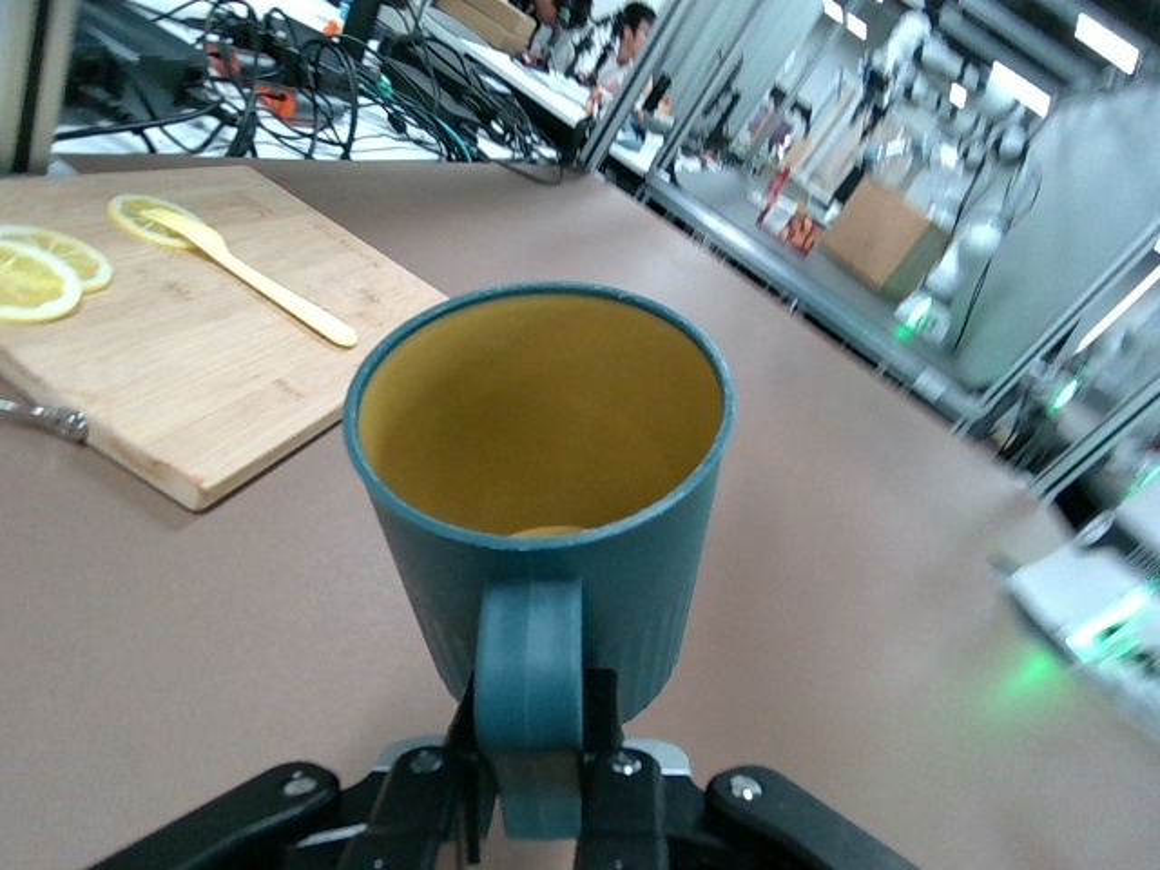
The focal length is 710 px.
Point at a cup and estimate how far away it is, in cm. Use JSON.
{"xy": [537, 426], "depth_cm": 19.6}
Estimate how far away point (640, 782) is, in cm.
11.2
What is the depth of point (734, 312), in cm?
116.3
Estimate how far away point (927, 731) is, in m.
0.51
